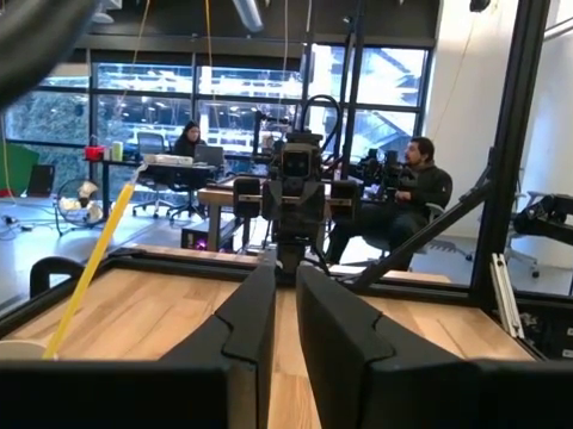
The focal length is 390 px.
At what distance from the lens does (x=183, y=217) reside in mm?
4298

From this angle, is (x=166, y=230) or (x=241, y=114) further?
(x=241, y=114)

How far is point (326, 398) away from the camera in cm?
8.0

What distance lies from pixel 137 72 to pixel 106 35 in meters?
0.578

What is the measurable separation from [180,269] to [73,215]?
3573mm

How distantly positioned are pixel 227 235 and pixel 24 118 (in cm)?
356.4

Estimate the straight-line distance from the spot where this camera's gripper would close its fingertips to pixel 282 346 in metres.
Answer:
0.461

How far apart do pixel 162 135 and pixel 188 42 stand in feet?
3.694

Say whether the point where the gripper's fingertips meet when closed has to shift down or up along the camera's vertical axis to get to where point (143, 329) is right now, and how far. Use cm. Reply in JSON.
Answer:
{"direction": "down", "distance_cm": 14.7}

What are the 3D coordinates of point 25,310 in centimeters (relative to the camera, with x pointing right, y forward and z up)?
(-38.0, 52.7, -14.0)

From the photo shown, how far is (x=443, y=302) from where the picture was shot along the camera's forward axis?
76.5 centimetres

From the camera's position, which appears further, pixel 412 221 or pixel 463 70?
pixel 463 70

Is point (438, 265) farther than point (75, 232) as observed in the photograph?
No

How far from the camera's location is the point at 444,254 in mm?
3876

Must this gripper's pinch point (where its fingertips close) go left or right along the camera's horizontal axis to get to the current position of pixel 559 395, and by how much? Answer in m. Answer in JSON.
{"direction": "right", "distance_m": 0.025}

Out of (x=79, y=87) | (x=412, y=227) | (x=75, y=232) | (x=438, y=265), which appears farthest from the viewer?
(x=79, y=87)

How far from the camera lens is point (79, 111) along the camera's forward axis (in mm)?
4452

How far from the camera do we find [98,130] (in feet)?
14.804

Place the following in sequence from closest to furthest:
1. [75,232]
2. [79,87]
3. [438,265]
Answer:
[438,265]
[75,232]
[79,87]

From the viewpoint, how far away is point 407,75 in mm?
4458

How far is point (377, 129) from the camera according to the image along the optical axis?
14.891 ft

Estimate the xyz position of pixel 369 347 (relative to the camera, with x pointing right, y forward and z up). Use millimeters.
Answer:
(13, 63, -21)

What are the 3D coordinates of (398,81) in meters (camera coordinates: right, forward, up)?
(1.241, 4.471, 1.494)

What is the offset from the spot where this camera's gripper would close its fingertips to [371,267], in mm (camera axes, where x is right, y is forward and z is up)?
(165, 667, -84)

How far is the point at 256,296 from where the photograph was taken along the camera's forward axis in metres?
0.083

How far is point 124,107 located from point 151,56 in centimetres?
68.0

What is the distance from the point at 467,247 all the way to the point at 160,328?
12.655 feet
